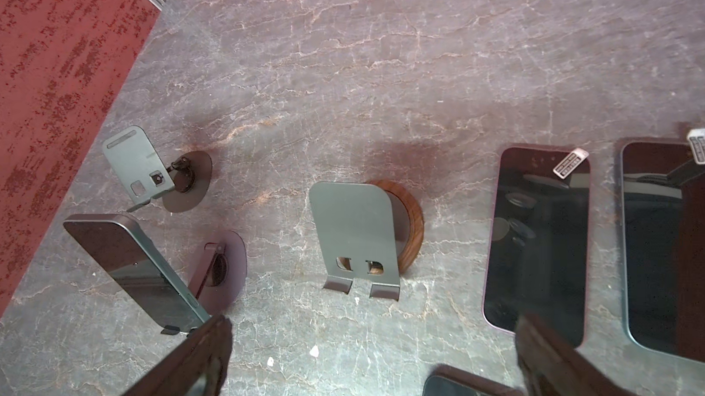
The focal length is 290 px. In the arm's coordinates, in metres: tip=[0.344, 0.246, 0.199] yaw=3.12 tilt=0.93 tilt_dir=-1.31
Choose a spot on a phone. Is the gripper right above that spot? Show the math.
Phone: pixel (113, 239)
Spot straight below the gripper: (440, 313)
Gap right in the picture ~ -0.226 m
Gap up in the picture ~ 0.053 m
Picture right, in the arm's axes = (cos(yaw), sin(yaw)) = (cos(3.12), sin(3.12)) = (-1.000, 0.022)
Picture up, in the arm's axes = (-sin(yaw), cos(yaw)) = (-0.022, -1.000)
Move = gap right * picture right + gap up * picture up = -0.226 * (-1.000, 0.022) + 0.053 * (-0.022, -1.000) = (0.225, -0.058) m
Goal = tip + move = (0.344, 0.246) + (0.225, -0.058) = (0.569, 0.188) m
Length of the move = sqrt(0.225**2 + (-0.058)**2) = 0.232 m
Lined up (within 0.02 m)? 0.232 >= 0.02, so no
